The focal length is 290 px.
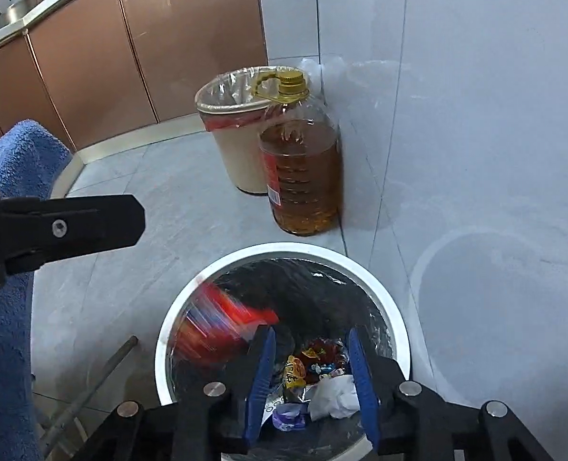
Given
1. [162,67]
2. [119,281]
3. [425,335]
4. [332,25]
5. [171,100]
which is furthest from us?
[171,100]

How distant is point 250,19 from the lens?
75.3cm

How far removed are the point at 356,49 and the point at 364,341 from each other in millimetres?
356

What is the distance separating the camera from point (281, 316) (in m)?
0.394

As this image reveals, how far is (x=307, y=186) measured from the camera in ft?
1.881

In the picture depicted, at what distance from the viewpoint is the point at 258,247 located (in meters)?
0.329

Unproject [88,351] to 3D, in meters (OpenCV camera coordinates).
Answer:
(-0.474, 0.269, 0.536)

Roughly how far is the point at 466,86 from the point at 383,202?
19.8 centimetres

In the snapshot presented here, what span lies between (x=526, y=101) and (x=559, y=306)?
7.8cm

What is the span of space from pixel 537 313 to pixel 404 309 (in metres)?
0.187

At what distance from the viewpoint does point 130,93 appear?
900 mm

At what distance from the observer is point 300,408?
0.308m

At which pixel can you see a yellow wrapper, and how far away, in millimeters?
[293,373], 344 millimeters

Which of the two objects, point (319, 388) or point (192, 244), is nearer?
point (319, 388)

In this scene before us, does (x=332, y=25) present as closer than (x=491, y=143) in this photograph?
No

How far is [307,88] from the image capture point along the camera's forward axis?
0.481 metres

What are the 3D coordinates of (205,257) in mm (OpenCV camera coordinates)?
(-185, 61, 672)

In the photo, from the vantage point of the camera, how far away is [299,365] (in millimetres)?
354
